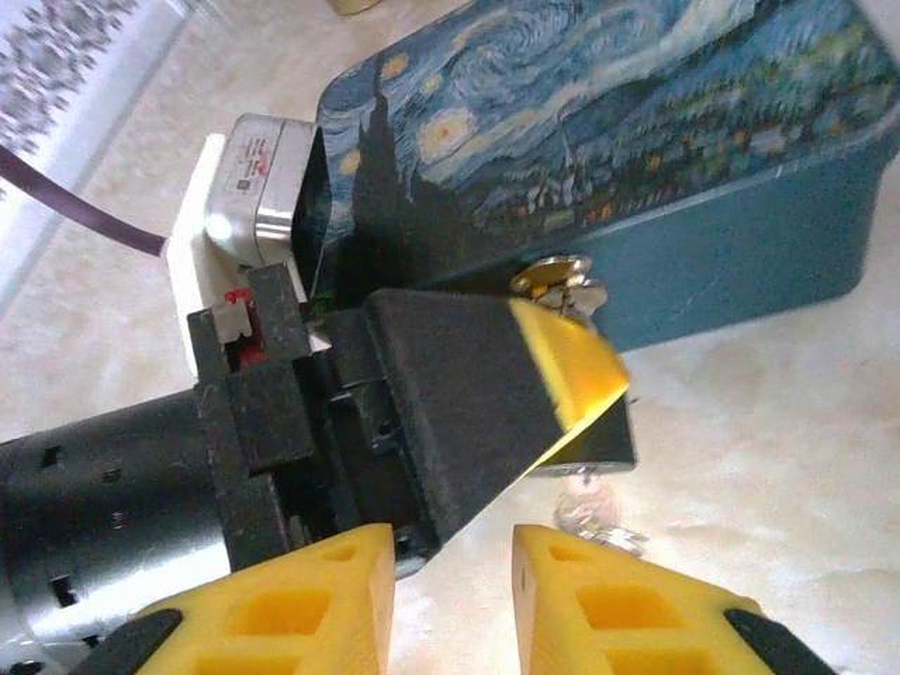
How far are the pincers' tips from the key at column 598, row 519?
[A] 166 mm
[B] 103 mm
[B] 103 mm
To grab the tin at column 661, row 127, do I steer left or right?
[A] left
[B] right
[B] right
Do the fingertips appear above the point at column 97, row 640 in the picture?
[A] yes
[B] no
[A] yes
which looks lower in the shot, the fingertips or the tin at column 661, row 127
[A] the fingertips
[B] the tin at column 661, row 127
[A] the fingertips
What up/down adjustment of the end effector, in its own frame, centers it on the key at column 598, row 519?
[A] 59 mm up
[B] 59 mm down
[B] 59 mm down
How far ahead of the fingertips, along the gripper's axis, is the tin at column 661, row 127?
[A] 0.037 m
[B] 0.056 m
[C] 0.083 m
[C] 0.083 m
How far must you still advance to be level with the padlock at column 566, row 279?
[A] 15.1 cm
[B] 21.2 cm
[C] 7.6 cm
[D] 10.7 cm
[C] 7.6 cm
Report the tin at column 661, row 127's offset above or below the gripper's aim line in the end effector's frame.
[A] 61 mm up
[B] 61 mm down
[A] 61 mm up
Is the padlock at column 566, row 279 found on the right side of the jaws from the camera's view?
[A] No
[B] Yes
[B] Yes
